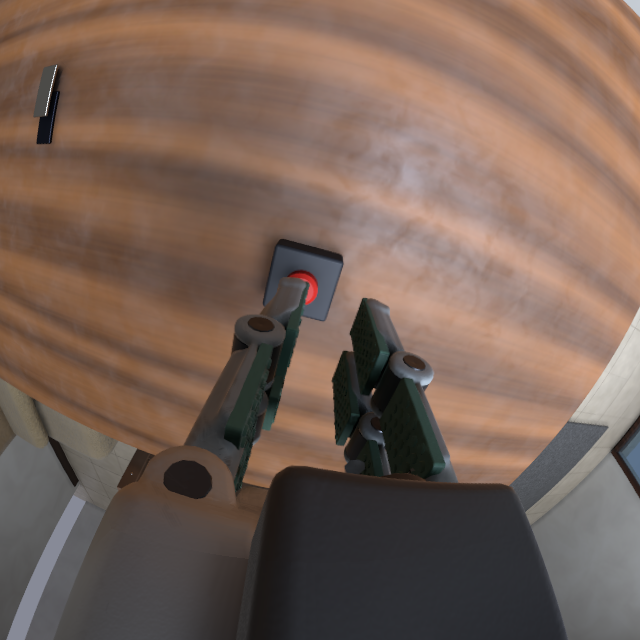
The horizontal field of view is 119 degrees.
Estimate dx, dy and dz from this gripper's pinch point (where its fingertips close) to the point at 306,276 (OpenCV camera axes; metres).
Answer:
(-0.011, -0.050, 0.105)

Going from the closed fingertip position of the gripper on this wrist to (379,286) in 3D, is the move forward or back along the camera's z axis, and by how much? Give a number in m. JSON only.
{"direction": "forward", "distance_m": 0.146}

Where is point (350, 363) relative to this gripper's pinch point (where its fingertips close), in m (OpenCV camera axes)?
(0.014, 0.005, 0.009)

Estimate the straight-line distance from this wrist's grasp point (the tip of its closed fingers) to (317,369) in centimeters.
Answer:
19.5

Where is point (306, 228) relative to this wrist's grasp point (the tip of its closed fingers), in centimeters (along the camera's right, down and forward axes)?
(-1.2, -9.5, 12.4)

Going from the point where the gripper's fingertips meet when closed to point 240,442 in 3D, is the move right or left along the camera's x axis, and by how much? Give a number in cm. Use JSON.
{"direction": "left", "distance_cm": 1.7}

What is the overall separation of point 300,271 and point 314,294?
0.071 feet

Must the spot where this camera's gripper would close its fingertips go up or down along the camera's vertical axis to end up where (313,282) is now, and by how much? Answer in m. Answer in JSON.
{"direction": "up", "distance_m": 0.045}

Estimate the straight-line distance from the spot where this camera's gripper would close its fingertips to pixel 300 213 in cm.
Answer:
16.0

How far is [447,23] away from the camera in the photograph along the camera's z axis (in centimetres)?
16.2

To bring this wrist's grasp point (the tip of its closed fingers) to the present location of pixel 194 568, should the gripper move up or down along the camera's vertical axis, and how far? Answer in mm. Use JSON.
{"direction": "down", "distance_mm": 17}

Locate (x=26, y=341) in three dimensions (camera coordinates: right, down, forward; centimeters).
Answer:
(-46.8, 3.4, 33.4)

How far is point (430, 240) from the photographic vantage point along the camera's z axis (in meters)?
0.259

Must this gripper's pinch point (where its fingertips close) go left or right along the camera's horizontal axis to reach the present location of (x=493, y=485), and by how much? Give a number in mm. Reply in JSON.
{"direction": "right", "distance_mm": 21}

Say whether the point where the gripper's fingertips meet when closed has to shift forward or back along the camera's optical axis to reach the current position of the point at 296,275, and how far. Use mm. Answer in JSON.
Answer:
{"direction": "forward", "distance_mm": 105}

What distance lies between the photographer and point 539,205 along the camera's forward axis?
0.767 feet

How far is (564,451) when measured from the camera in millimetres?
1599

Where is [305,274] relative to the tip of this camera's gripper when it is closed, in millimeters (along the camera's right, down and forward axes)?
(-12, -51, 106)
